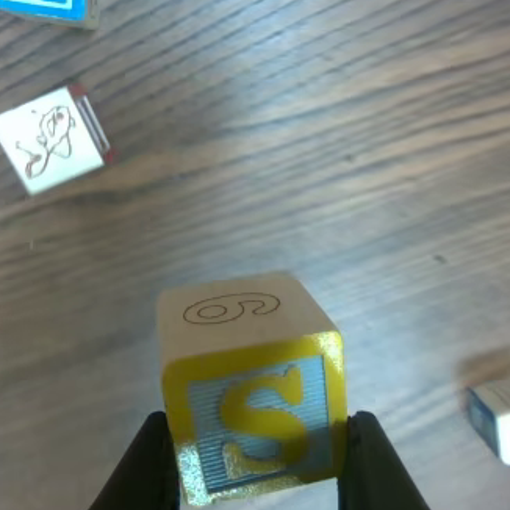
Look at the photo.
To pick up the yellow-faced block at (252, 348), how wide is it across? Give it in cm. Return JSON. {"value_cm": 2.9}
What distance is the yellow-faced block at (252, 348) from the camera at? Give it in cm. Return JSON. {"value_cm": 8.1}
